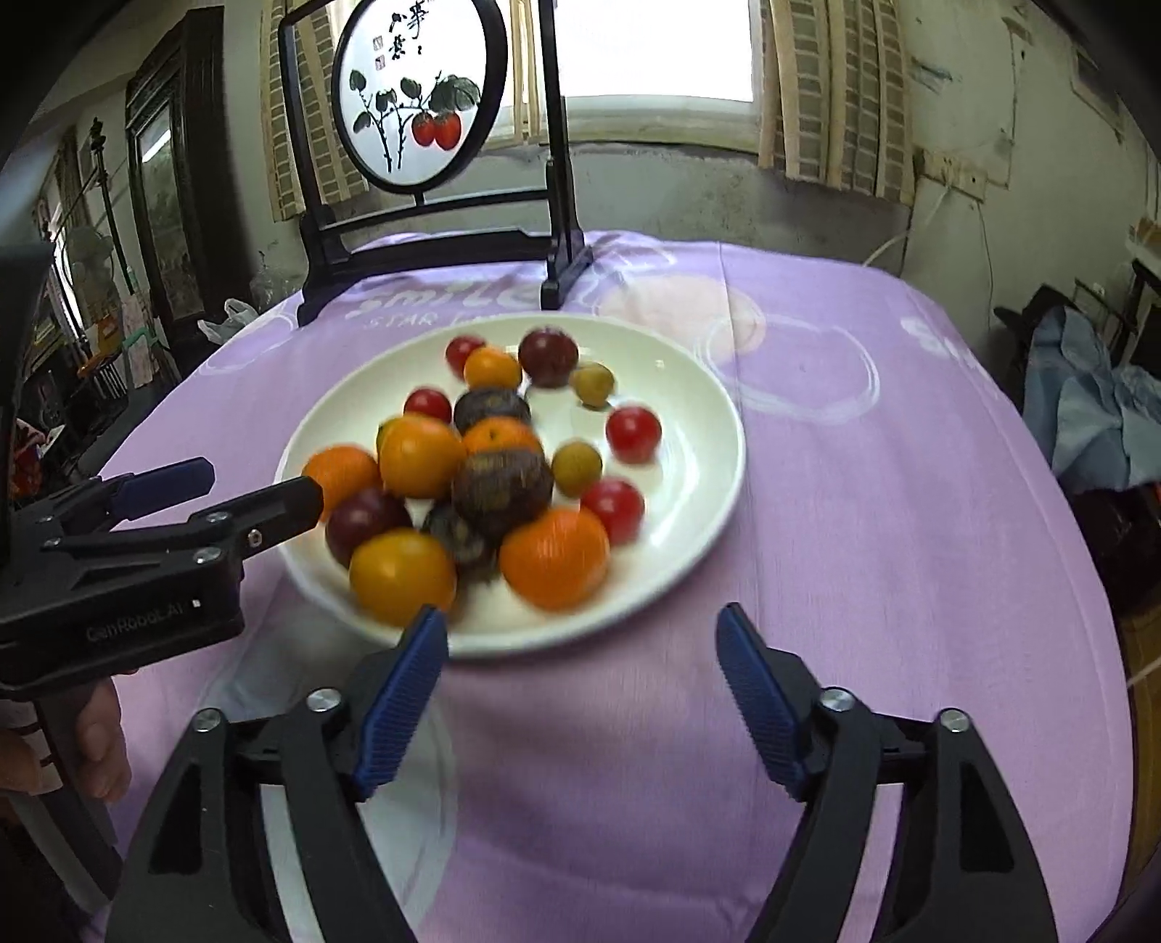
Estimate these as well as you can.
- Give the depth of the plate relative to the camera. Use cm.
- Roughly 21.9 cm.
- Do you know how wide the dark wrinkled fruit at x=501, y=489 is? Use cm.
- Roughly 3.8 cm.
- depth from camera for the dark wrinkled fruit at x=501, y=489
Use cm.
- Roughly 16.2 cm.
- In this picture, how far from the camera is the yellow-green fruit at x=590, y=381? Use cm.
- Roughly 26.6 cm.
